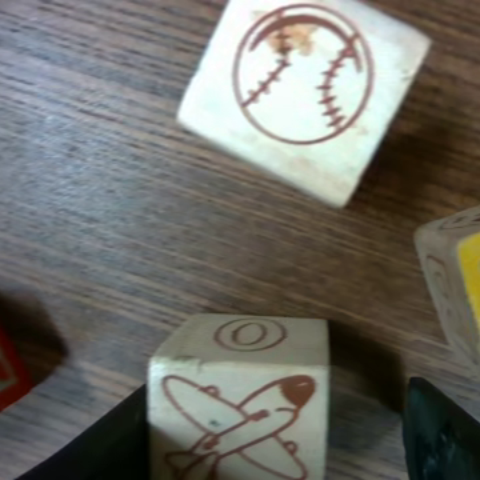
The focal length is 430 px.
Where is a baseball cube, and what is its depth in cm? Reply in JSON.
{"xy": [306, 80], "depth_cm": 6.5}
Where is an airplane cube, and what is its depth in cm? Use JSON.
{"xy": [242, 402], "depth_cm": 7.1}
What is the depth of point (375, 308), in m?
0.10
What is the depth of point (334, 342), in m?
0.10
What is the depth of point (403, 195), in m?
0.10
